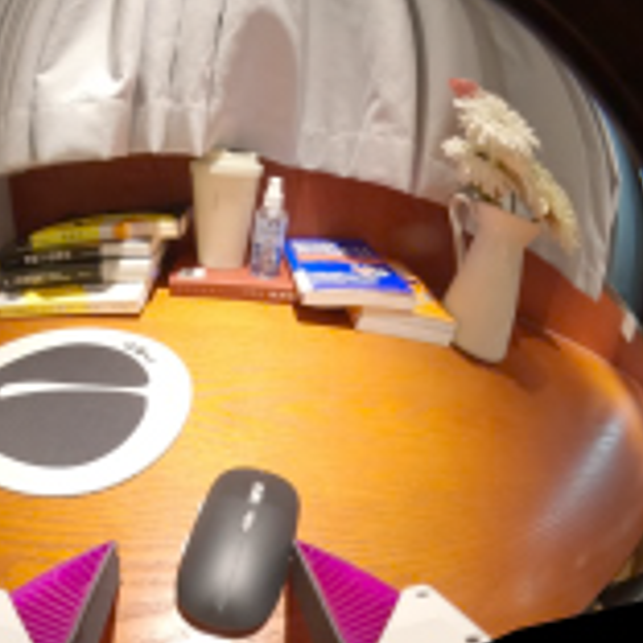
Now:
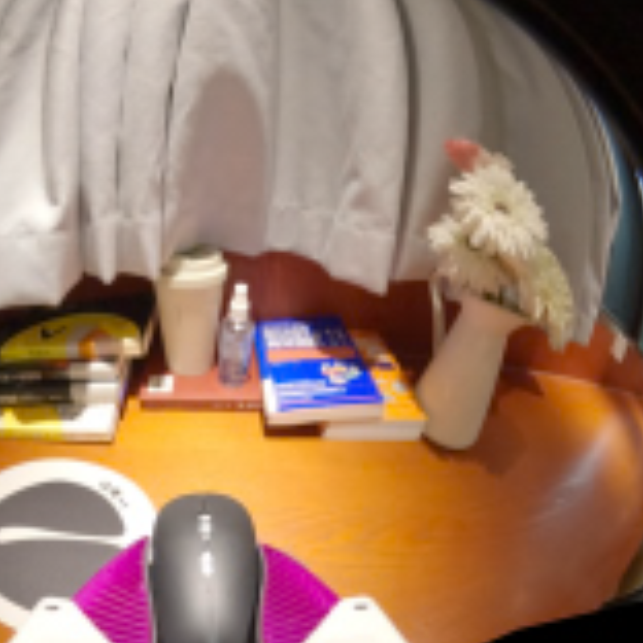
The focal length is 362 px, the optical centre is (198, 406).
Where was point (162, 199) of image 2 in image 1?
[209, 93]
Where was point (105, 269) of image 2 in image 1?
[153, 142]
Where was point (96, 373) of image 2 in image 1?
[130, 249]
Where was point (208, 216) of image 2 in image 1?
[246, 122]
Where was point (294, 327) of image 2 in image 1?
[323, 243]
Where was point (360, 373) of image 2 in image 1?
[389, 274]
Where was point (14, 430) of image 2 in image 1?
[35, 306]
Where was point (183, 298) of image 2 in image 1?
[221, 184]
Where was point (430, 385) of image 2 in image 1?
[456, 294]
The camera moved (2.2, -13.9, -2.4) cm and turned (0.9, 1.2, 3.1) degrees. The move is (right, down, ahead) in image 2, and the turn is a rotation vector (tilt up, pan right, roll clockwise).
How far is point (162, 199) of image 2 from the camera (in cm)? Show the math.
Same point in image 1: (209, 93)
Lens distortion: too large to triangulate
Depth by eye ≈ 30.7 cm
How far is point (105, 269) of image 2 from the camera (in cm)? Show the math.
Same point in image 1: (153, 142)
Lens distortion: too large to triangulate
Depth by eye ≈ 33.2 cm
